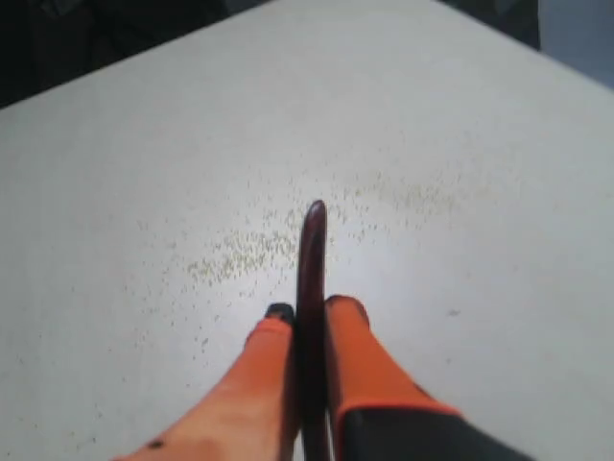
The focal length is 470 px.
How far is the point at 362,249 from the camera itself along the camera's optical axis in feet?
1.086

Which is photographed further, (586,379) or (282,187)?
(282,187)

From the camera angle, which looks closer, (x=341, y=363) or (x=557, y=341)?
(x=341, y=363)

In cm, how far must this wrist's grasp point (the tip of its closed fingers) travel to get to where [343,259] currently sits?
20.9

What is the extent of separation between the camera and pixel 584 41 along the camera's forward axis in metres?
0.517

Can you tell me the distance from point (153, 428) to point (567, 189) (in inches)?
12.15

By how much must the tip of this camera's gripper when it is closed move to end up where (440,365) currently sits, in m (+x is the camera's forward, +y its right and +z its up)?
(0.145, 0.074, -0.053)

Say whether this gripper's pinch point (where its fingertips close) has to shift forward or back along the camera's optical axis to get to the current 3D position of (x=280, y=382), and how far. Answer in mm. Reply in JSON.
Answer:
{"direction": "back", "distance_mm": 39}

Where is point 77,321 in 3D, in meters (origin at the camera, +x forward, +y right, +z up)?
(0.339, -0.162, -0.079)

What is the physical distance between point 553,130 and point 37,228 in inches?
17.16

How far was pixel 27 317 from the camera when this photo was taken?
0.350 m

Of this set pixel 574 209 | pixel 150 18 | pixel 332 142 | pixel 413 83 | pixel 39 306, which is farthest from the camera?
pixel 150 18

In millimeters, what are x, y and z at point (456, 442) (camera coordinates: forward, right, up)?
(62, 20, -30)

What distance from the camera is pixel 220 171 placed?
41.9 cm

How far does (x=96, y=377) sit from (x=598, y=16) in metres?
0.569

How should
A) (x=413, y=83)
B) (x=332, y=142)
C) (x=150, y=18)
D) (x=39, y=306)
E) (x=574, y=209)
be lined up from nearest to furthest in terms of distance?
(x=574, y=209) → (x=39, y=306) → (x=332, y=142) → (x=413, y=83) → (x=150, y=18)

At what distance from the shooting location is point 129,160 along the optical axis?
45.6 centimetres

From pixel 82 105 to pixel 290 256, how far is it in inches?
14.02

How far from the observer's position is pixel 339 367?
8.9 centimetres

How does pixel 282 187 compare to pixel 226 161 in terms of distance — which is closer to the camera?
pixel 282 187

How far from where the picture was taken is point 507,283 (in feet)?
0.955

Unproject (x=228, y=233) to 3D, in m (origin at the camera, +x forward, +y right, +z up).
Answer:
(0.366, -0.060, -0.018)

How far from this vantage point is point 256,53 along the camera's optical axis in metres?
0.548

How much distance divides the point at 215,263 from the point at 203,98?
227 millimetres

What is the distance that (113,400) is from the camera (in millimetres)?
291

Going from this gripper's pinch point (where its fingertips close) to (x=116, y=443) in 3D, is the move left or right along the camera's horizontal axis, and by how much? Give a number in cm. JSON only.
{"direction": "left", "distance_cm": 11.0}

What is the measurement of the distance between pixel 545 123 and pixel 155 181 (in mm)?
332
